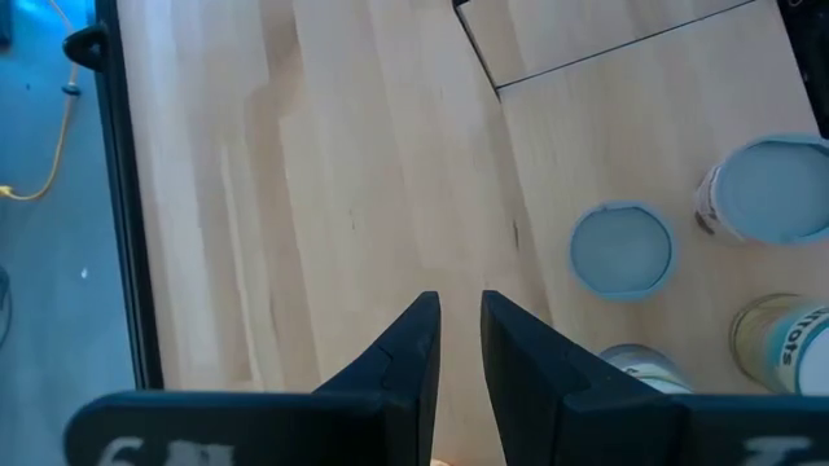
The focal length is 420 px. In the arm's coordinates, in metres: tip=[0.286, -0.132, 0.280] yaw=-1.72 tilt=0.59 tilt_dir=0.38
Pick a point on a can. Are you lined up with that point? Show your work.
Can: at (779, 341)
Going straight down, the gripper lands at: (532, 303)
Offset right in the image ≈ 0.141 m
Offset up in the image ≈ -0.020 m
Image right, in the arm's axes = (cos(yaw), sin(yaw)) = (cos(-1.72), sin(-1.72)) = (-0.149, -0.989)
Image up, in the arm's axes = (-sin(yaw), cos(yaw)) = (0.989, -0.149)
Move = offset right * image right + offset up * image up = 0.141 * (-0.149, -0.989) + (-0.020) * (0.989, -0.149) = (-0.041, -0.136) m
Target = tip + move = (0.286, -0.132) + (-0.041, -0.136) = (0.245, -0.268) m
Length of the move = sqrt((-0.041)^2 + (-0.136)^2) = 0.142 m
Lined up (within 0.02 m)? 0.142 >= 0.02, so no
